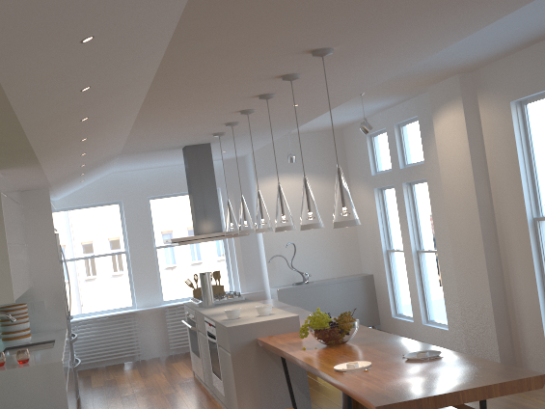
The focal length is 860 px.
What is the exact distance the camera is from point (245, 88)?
18.7 ft

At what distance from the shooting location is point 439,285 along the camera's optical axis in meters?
9.37

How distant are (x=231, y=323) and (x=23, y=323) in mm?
2187

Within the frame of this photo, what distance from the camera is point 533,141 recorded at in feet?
23.5

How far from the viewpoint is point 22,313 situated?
7940 millimetres

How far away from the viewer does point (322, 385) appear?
8159mm

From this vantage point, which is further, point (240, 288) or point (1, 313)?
point (240, 288)

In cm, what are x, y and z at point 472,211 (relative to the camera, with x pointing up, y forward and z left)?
(-7, 791, -184)

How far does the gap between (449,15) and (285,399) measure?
12.1 ft

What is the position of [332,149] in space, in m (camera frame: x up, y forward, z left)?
(0.74, 11.60, -0.81)

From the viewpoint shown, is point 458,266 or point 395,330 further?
point 395,330

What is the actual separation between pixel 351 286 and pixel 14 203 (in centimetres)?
496

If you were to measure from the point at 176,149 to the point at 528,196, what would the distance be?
381 centimetres

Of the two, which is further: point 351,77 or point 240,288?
point 240,288

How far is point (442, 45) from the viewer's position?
5.15 metres

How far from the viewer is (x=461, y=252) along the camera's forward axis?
27.0ft

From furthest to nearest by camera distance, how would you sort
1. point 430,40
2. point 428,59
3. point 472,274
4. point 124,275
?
1. point 124,275
2. point 472,274
3. point 428,59
4. point 430,40

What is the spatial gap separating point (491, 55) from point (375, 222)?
4157 mm

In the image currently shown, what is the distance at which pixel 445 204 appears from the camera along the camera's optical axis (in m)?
8.46

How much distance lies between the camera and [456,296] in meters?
8.78

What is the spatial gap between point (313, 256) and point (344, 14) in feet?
25.2

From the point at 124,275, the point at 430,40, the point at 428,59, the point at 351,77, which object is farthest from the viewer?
the point at 124,275

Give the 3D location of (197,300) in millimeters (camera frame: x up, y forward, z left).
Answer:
(-1018, 9072, 799)
